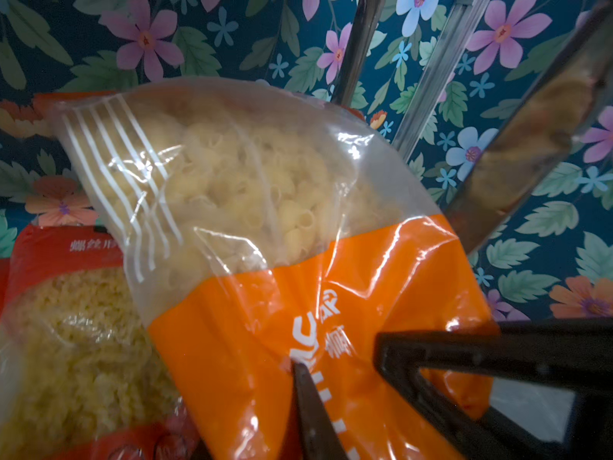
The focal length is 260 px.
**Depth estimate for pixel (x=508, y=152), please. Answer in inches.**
approximately 6.5 in

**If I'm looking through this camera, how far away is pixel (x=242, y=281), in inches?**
approximately 3.4 in

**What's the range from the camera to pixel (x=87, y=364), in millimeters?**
approximately 142 mm

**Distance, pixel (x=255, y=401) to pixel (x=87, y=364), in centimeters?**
approximately 14.8 cm

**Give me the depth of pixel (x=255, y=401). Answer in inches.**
approximately 2.6 in

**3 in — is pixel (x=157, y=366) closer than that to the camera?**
no

